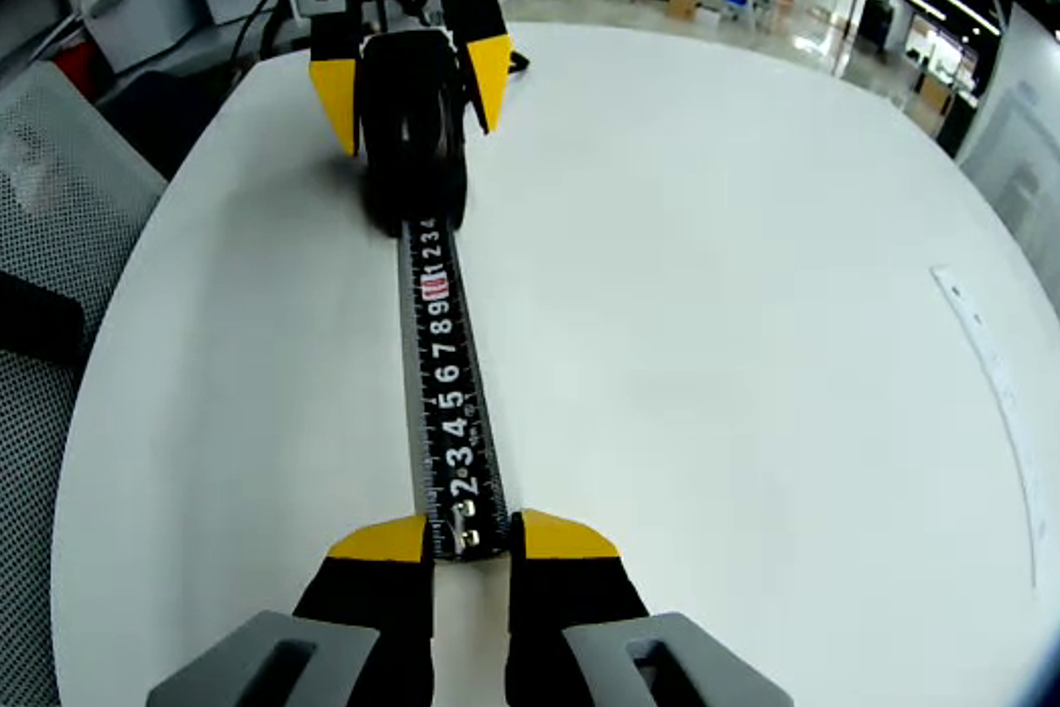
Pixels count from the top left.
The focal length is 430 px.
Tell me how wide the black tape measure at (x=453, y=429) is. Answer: 0.024 m
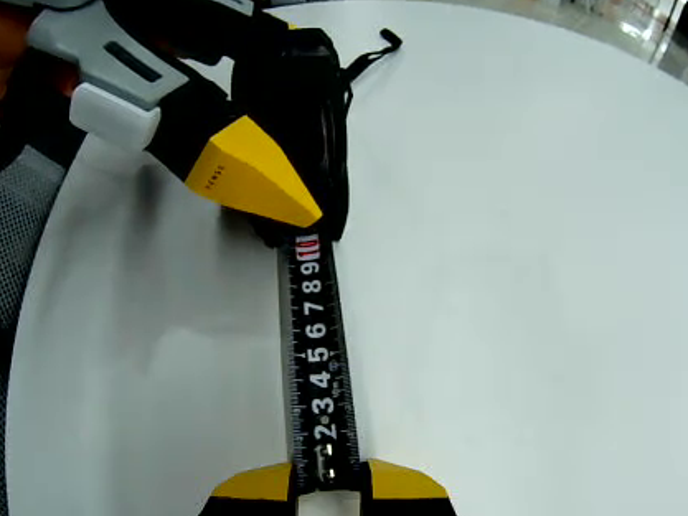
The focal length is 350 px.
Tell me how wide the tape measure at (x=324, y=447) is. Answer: 0.022 m
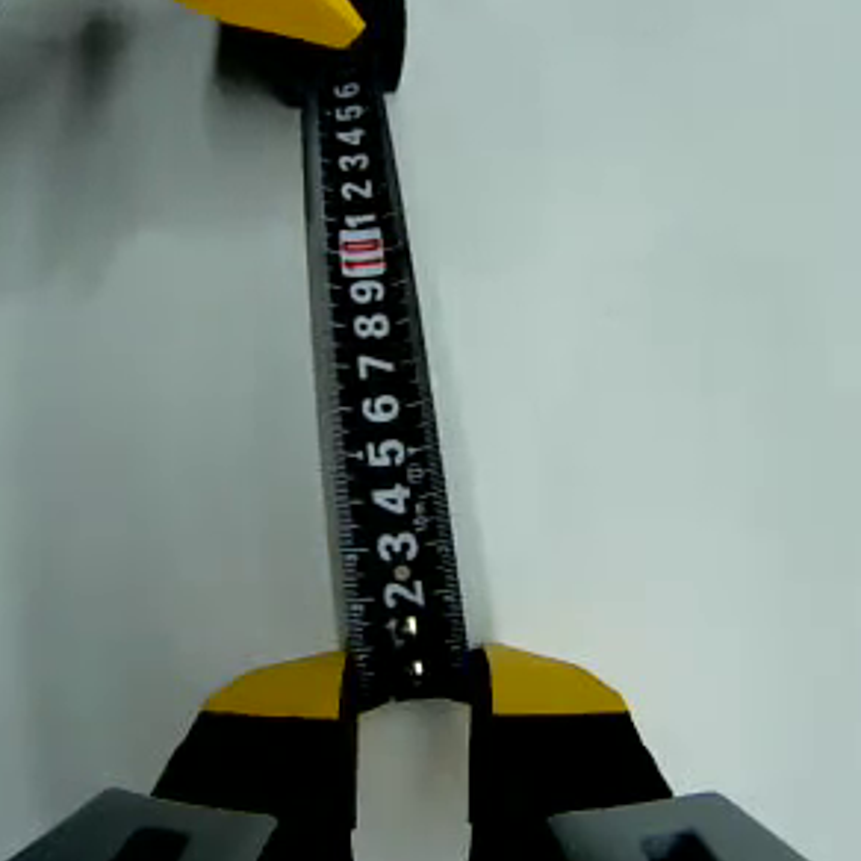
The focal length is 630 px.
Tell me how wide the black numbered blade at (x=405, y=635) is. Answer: 0.022 m
